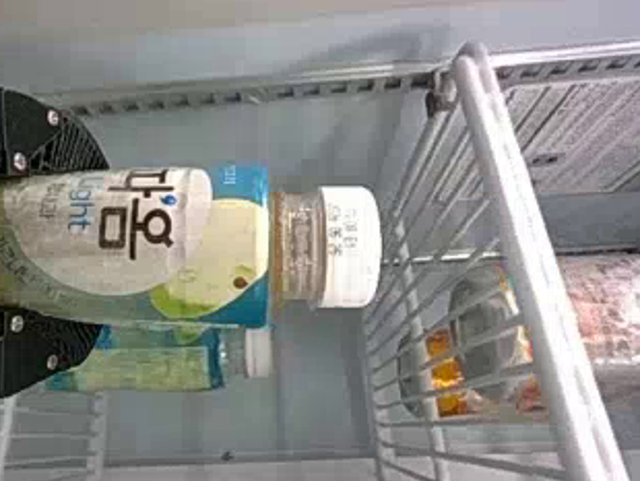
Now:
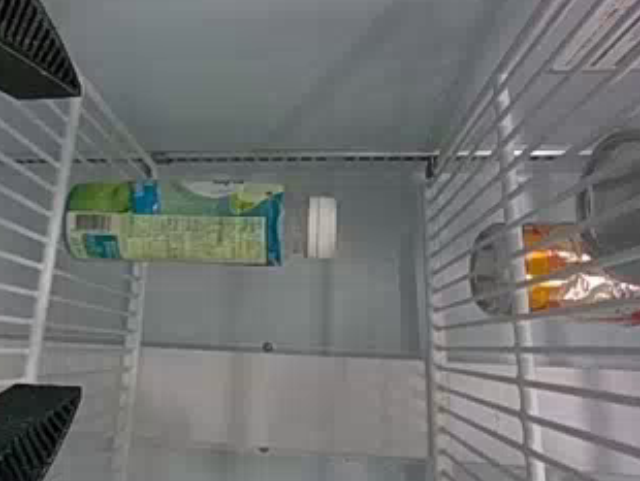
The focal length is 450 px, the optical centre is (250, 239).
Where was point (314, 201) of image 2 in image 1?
[250, 332]
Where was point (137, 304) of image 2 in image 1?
[99, 424]
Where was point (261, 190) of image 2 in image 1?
[203, 321]
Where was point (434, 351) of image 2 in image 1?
[382, 449]
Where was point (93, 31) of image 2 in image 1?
hidden
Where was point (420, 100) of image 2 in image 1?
hidden
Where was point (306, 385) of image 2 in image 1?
out of view
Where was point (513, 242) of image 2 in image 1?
[419, 355]
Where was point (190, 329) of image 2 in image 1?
[152, 443]
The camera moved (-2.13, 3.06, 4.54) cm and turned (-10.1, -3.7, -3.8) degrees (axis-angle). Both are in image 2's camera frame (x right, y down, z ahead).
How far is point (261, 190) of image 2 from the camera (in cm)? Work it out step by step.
In image 1: (203, 321)
Lens distortion: small
Corrected for the turn = (203, 321) rotated by (10.1, 3.7, 3.8) degrees = (230, 238)
Disparity in y = 238 - 190 = 48 px
Pixels from centre = 238 - 239 = -1 px
Depth = (focal length * move down - pixels from centre * move ahead) / disparity = (450 * 3.06 - (-1) * 4.54) / 48 = (1377 - (-4.54)) / 48 = 1381.54 / 48 = 28.8 cm
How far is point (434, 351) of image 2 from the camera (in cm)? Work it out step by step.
In image 1: (382, 449)
Lens distortion: small
Corrected for the turn = (382, 449) rotated by (10.1, 3.7, 3.8) degrees = (393, 371)
Disparity in x = 393 - 434 = -41 px
Pixels from centre = 393 - 250 = 143 px
Depth = (focal length * move right - pixels from centre * move ahead) / disparity = (450 * (-2.13) - 143 * 4.54) / (-41) = (-958.5 - 649.22) / (-41) = -1607.72 / (-41) = 39.2 cm
